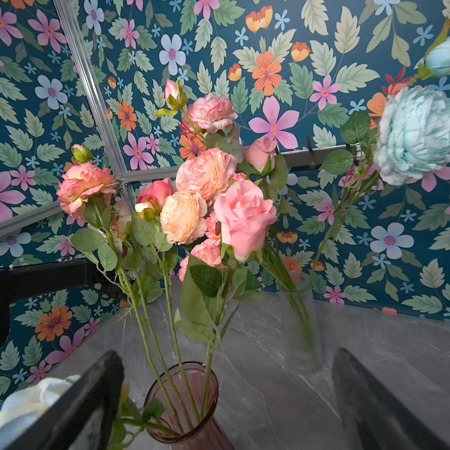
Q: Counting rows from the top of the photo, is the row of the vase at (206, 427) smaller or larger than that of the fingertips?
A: Larger
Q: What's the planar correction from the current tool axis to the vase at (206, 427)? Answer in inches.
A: Left: 0.6in; down: 9.7in
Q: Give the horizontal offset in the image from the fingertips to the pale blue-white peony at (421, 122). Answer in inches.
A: Right: 6.4in
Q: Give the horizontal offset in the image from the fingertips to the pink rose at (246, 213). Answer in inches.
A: Right: 0.8in
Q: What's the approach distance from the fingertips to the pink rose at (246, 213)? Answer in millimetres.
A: 120mm
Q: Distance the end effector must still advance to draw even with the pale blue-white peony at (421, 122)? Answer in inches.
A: 6.1in
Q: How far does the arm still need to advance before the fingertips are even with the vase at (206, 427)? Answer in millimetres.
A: 100mm
